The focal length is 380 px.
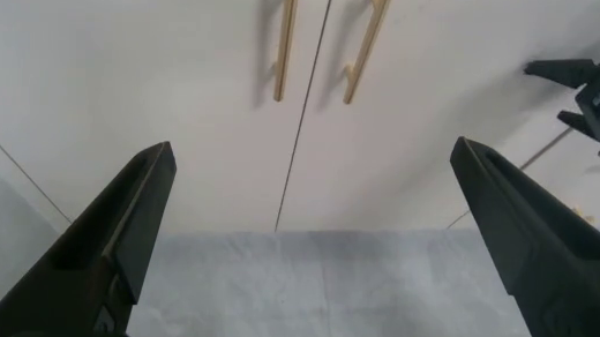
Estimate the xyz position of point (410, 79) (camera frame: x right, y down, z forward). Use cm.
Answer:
(10.8, -8.9, 37.8)

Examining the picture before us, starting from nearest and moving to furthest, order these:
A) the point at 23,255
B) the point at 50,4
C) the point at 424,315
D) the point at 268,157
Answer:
the point at 50,4
the point at 268,157
the point at 23,255
the point at 424,315

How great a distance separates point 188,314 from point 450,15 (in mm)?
699

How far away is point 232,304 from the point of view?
773 mm

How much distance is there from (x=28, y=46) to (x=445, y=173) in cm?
51.9

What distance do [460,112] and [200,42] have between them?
0.969 ft

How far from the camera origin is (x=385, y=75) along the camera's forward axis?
0.370m

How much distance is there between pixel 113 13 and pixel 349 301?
2.352 feet

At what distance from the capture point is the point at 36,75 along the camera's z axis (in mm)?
324

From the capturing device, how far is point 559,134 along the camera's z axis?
49.3 centimetres

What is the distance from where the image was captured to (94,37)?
0.297 m

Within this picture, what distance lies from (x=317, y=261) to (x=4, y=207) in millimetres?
591

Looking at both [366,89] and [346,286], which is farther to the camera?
[346,286]

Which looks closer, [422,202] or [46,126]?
[46,126]

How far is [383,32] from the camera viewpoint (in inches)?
12.78

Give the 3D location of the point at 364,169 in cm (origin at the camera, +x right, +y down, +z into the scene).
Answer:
(8.7, 0.1, 52.4)

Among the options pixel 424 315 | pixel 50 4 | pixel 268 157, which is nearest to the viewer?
pixel 50 4

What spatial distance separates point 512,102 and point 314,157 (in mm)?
235

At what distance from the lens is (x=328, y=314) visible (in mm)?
797

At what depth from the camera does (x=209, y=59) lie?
0.330m

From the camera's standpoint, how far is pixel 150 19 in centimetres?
28.9

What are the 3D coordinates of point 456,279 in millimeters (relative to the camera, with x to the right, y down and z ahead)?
(361, 259, 883)

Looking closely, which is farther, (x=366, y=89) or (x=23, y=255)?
(x=23, y=255)
